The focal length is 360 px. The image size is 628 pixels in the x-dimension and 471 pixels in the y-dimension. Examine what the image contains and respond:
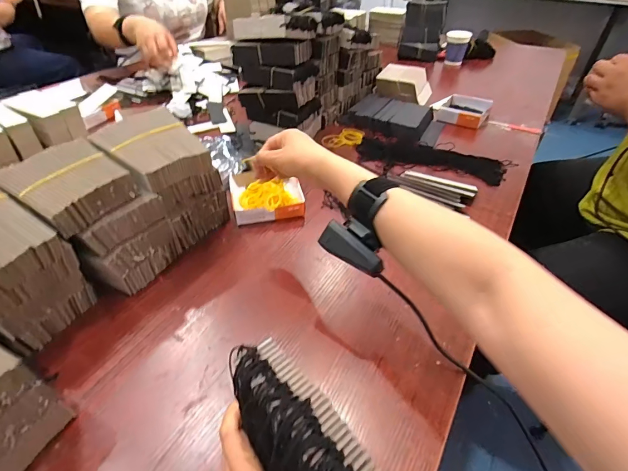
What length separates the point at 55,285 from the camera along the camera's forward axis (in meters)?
0.384

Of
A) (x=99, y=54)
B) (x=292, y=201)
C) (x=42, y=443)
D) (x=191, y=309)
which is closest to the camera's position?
(x=42, y=443)

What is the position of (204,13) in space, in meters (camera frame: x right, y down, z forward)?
(-0.424, -0.861, 1.393)

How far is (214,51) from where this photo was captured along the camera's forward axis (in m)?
1.138

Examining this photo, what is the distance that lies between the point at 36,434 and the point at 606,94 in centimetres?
91.2

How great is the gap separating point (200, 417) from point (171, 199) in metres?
0.267

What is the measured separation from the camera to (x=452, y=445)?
95.6 cm

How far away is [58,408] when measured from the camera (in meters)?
0.320

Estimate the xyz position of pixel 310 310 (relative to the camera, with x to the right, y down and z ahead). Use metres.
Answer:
(-0.004, 0.094, 0.449)

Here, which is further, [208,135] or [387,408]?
[208,135]

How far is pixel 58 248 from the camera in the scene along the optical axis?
0.359m

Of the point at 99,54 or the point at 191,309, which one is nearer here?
the point at 191,309

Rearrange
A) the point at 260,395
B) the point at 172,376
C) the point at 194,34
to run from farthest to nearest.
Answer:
the point at 194,34 > the point at 172,376 > the point at 260,395

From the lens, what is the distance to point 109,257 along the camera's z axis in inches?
15.75

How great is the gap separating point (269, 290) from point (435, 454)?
257 mm

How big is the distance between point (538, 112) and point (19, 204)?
1.043 meters

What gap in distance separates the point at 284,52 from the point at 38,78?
6.302 feet

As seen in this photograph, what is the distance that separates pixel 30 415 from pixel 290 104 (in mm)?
610

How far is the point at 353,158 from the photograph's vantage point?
2.413ft

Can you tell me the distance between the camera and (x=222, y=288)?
467 millimetres

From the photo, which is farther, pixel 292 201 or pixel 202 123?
pixel 202 123

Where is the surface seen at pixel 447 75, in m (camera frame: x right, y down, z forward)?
(0.462, -0.551, 1.242)

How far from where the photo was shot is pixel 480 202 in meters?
0.628
